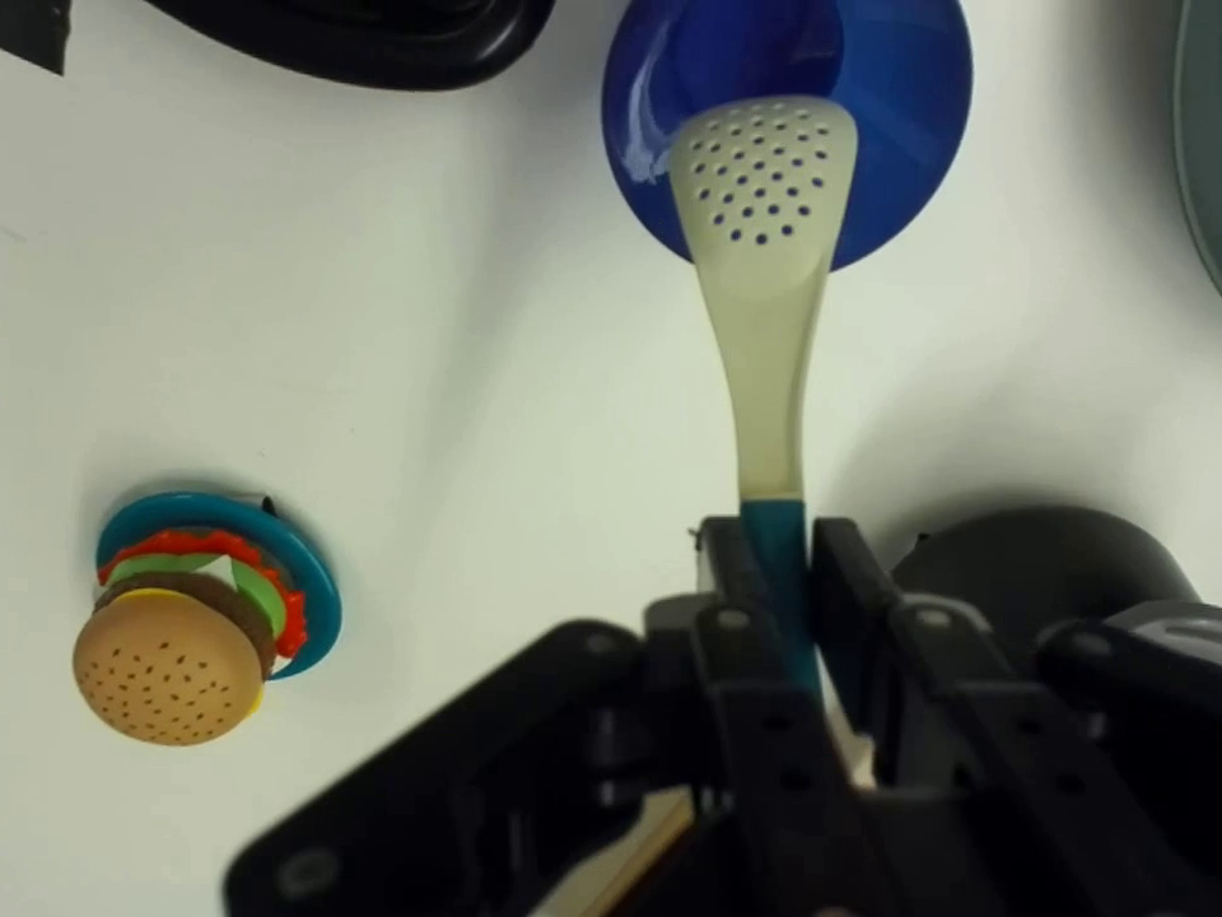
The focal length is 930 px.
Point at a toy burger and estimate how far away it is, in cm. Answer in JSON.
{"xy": [217, 619], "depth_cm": 33.5}
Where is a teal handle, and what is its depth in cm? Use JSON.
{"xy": [777, 517], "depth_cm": 17.1}
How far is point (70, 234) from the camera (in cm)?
31.4
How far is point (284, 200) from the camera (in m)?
0.304
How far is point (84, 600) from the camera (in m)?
0.404
